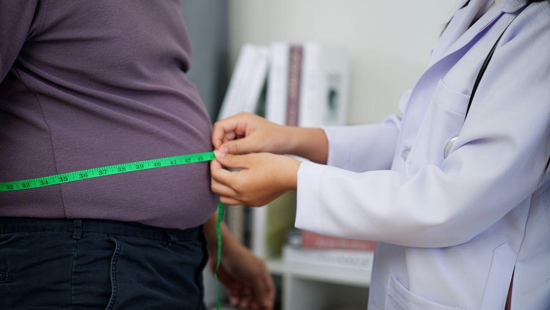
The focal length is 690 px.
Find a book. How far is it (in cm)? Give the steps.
Position in the image: (329, 258)
Opposite edges: (283, 253), (372, 260)
Span in the image = √((372 − 283)² + (260 − 253)²) = 89 px
Physical span ≈ 20.1 cm
Distance = focal length × physical span / span in the image = 690 × 20.1 / 89 = 155.8 cm
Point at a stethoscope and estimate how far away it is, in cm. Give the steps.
Position in the image: (475, 86)
Opposite edges: (444, 157), (518, 13)
Span in the image = √((518 − 444)² + (157 − 13)²) = 162 px
Physical span ≈ 21.5 cm
Distance = focal length × physical span / span in the image = 690 × 21.5 / 162 = 91.6 cm
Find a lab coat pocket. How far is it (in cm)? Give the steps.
Position in the image: (438, 129)
Opposite edges: (413, 174), (456, 90)
Span in the image = √((456 − 413)² + (174 − 90)²) = 94 px
Physical span ≈ 12.7 cm
Distance = focal length × physical span / span in the image = 690 × 12.7 / 94 = 93.2 cm
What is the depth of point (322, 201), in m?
0.956
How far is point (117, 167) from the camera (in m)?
0.920
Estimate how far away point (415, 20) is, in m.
1.668
